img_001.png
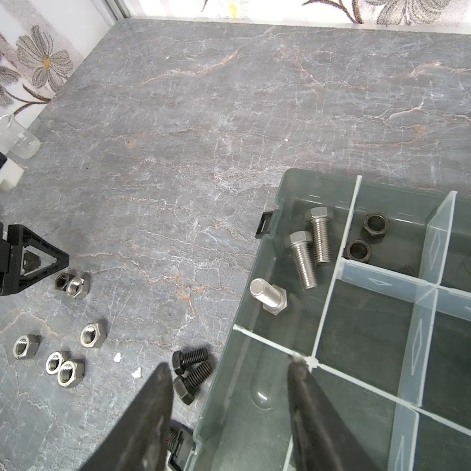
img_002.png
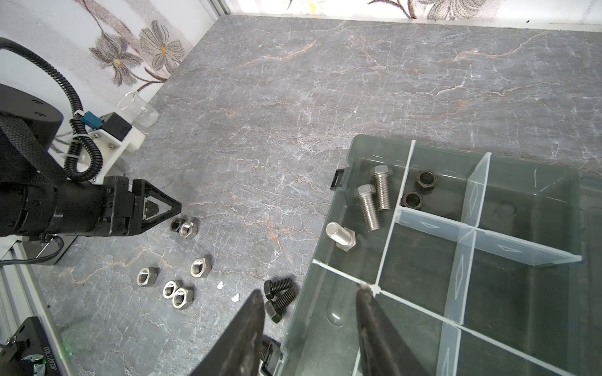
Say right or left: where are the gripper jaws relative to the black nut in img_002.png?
left

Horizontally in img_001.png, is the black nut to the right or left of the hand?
right

